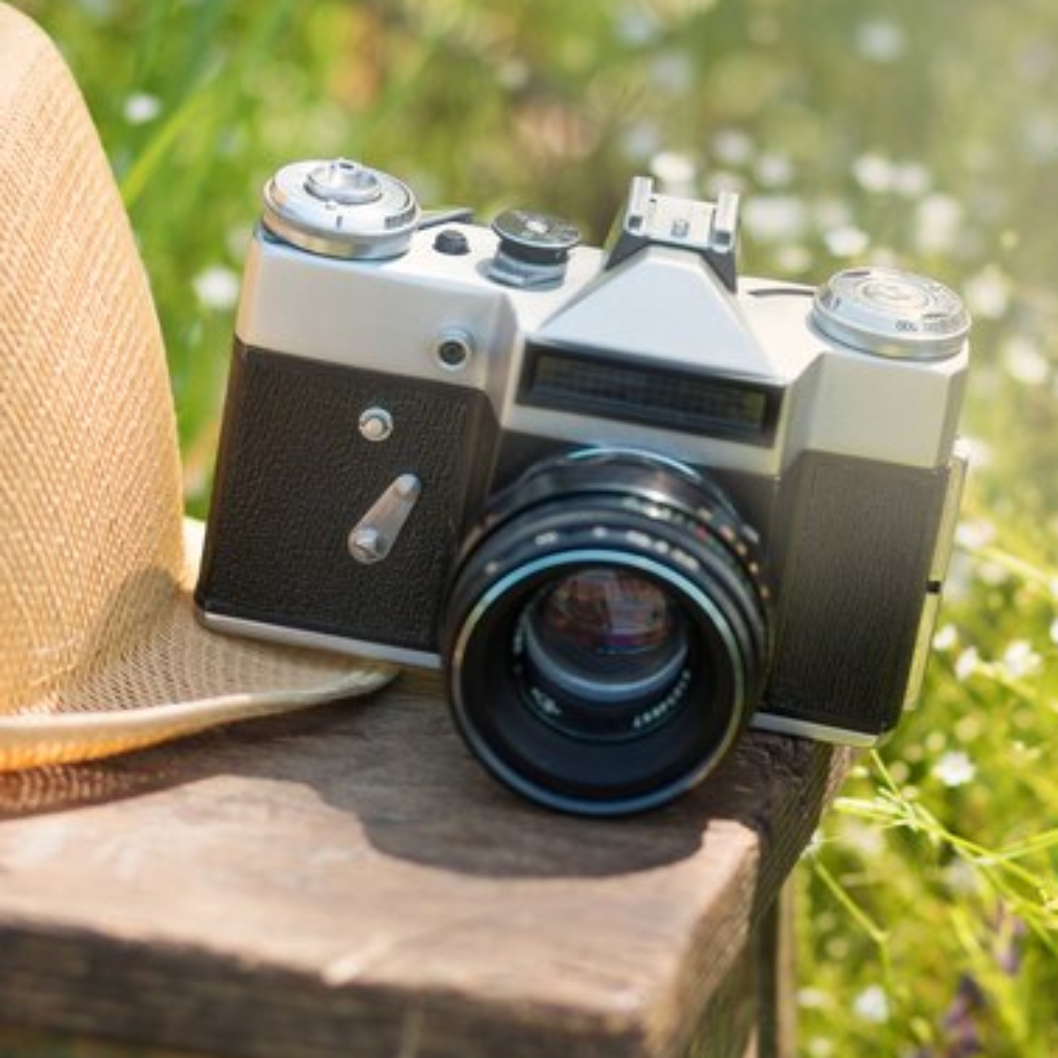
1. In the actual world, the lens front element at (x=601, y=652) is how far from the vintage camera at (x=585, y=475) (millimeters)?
40 millimeters
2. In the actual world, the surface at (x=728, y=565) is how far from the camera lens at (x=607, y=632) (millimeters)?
41 millimeters
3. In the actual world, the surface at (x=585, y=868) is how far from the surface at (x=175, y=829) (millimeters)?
71 millimeters
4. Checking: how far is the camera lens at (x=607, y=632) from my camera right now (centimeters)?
68.1 centimeters
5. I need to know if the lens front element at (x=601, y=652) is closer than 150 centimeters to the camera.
Yes
